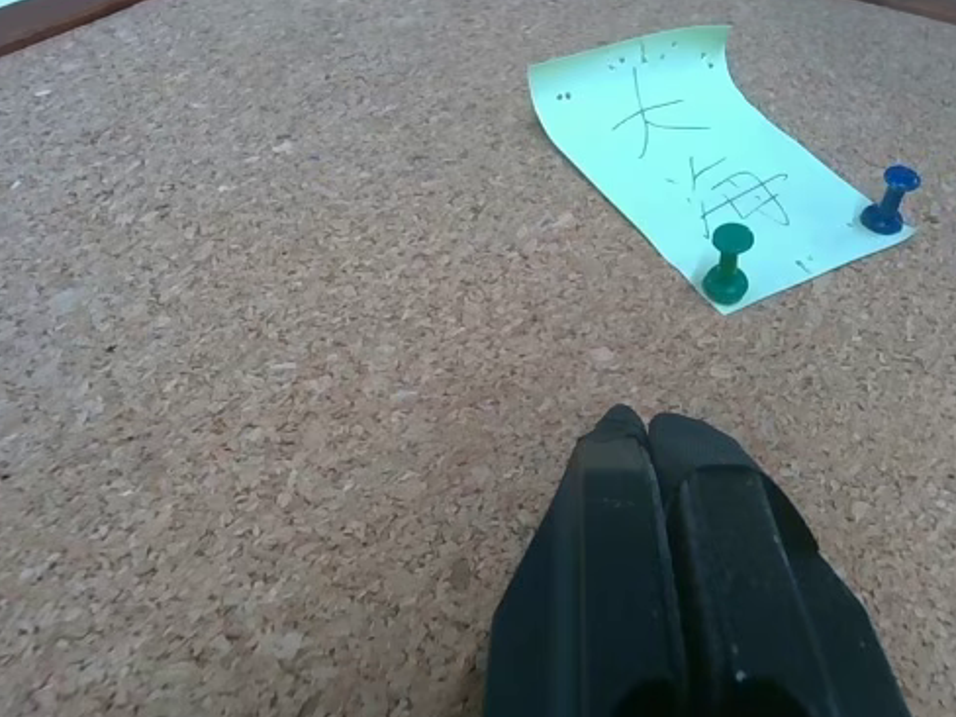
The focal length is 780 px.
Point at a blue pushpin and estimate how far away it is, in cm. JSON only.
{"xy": [894, 198], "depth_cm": 14.6}
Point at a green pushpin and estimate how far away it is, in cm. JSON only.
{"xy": [727, 265], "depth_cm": 13.0}
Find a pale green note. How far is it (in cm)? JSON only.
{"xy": [714, 157], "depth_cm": 16.5}
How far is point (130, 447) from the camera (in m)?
0.10
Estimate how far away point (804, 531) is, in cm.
7.6
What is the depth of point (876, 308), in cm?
13.6
